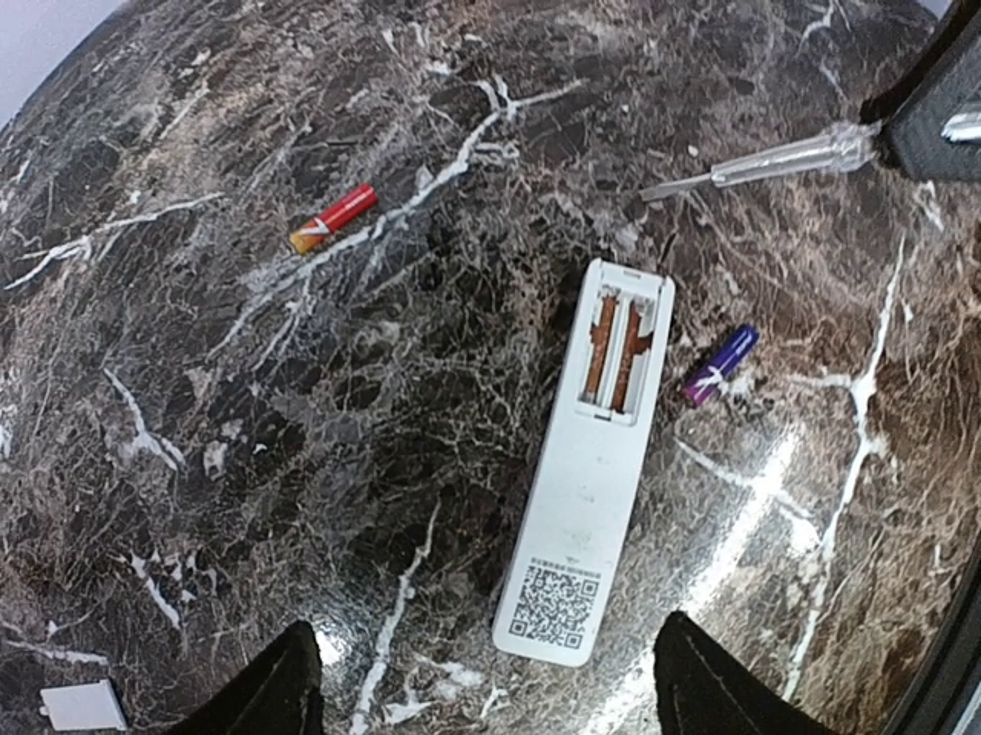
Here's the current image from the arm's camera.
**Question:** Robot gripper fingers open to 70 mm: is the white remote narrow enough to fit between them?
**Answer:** Yes.

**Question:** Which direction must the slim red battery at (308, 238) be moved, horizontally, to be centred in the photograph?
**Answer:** Right.

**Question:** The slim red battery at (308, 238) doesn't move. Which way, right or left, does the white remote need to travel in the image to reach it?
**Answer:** Left.

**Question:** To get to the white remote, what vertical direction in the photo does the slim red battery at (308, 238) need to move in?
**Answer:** Down.

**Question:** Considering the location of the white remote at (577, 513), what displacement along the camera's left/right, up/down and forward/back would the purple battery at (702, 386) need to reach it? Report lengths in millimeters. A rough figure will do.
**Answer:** Left: 54 mm / down: 42 mm / back: 20 mm.

